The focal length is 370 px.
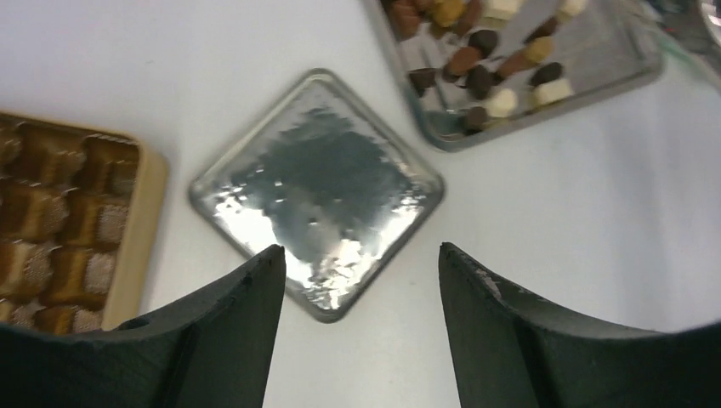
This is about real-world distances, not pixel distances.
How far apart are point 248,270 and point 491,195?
0.329 metres

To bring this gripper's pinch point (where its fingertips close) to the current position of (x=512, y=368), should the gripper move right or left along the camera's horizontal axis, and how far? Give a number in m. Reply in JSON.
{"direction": "right", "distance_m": 0.032}

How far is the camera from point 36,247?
0.259m

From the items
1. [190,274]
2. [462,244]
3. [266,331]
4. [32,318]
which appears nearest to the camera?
[266,331]

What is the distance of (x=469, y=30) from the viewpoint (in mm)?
398

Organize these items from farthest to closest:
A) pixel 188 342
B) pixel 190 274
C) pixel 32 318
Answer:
1. pixel 190 274
2. pixel 32 318
3. pixel 188 342

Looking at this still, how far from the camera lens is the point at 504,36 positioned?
418 mm

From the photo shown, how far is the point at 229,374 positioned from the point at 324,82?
12.84 inches

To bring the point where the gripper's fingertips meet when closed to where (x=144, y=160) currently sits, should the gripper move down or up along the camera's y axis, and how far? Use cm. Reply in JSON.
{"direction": "up", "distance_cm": 5.2}

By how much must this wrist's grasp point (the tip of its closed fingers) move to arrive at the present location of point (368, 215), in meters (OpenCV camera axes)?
(0.004, -0.008, 0.209)

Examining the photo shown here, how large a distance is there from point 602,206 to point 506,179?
0.125 meters

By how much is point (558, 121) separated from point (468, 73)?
12.3 cm

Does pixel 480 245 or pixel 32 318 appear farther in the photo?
pixel 480 245

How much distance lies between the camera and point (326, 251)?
345 millimetres

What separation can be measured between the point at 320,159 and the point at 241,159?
73 millimetres

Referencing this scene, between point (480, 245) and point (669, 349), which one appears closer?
point (669, 349)

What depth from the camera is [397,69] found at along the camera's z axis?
37.6 centimetres

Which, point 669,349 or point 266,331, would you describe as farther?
point 266,331

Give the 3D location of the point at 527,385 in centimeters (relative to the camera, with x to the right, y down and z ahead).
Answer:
(3.0, 3.4, 6.8)

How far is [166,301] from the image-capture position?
1.036 feet

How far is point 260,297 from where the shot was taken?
110 millimetres

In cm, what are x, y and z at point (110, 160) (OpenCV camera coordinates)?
(-19.5, -3.4, 27.7)

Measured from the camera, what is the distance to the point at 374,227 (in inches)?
14.09

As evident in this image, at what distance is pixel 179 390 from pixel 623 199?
0.495m

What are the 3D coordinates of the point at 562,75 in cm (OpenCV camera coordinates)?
(22.2, -14.7, 41.2)

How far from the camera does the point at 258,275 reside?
10.9cm

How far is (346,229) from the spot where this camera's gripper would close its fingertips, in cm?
20.3
